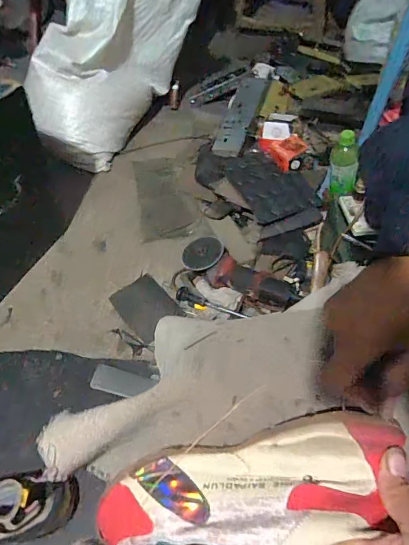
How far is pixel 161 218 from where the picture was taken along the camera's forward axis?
1.010 m

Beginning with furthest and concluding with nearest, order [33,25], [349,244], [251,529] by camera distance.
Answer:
1. [33,25]
2. [349,244]
3. [251,529]

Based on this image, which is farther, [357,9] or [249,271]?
[357,9]

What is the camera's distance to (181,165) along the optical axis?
1.127 m

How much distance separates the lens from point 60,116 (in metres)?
1.093

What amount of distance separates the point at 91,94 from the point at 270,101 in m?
0.515

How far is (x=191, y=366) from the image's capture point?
0.335 meters

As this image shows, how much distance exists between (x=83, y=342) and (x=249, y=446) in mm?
593

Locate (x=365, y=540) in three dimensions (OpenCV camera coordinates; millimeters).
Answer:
(96, 160, 232)

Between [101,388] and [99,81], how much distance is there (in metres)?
0.825

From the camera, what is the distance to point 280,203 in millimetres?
982

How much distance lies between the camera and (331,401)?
324 millimetres

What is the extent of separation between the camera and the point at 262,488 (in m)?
0.279

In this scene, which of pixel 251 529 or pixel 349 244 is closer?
pixel 251 529

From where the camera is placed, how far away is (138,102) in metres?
1.195

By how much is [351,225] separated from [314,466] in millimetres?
575

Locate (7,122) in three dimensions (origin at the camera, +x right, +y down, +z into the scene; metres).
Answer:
(-0.489, -0.372, 1.037)

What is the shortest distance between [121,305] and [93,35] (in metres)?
0.729

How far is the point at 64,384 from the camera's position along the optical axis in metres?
0.758

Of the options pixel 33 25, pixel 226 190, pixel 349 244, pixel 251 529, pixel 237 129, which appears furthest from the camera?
pixel 33 25

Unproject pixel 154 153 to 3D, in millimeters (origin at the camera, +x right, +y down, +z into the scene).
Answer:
(-144, -343, 1189)

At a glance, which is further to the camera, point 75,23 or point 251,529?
point 75,23

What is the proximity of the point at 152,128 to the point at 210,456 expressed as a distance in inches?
44.45
